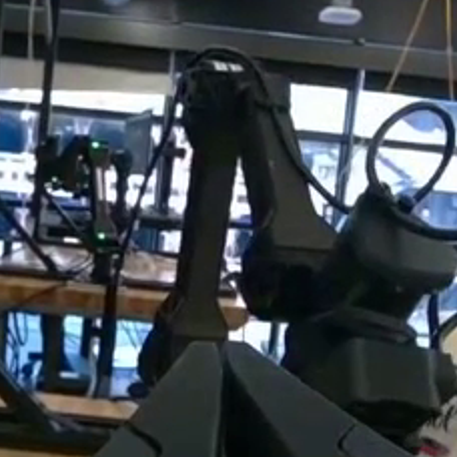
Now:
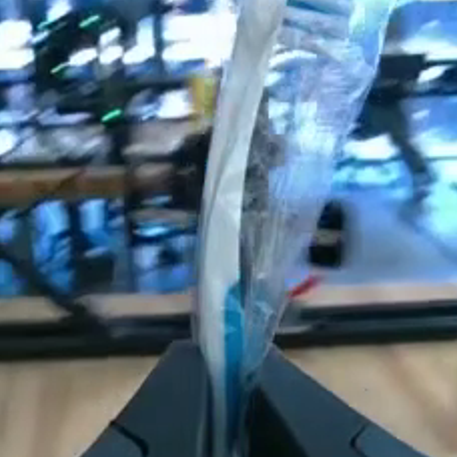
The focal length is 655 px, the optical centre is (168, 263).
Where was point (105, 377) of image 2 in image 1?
out of view
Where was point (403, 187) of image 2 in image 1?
hidden
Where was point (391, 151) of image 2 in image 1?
hidden
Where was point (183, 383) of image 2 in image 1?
on the gripper
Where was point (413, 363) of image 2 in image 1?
out of view
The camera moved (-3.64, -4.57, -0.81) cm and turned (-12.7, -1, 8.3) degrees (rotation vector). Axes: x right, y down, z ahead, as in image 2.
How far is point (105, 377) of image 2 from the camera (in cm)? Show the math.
In image 1: out of view, so can't triangulate
Depth ≈ 67.7 cm
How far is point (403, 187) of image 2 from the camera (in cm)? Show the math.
In image 1: hidden, so can't triangulate
Depth ≈ 382.1 cm
